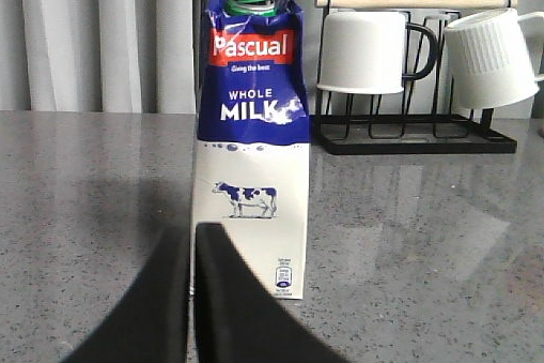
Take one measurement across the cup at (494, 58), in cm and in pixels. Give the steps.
True size ≈ 11.1 cm
Edge pixels: (494, 10), (494, 107)
Apparent size = 107 - 10 = 97 px
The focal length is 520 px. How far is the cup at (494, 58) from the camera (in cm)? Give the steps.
Depth = focal length × true size / apparent size = 520 × 11.1 / 97 = 59.5 cm
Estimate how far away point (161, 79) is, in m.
0.79
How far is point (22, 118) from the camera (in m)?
0.75
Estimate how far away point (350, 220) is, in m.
0.46
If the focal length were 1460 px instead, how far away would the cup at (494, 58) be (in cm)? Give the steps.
Depth = focal length × true size / apparent size = 1460 × 11.1 / 97 = 167.1 cm
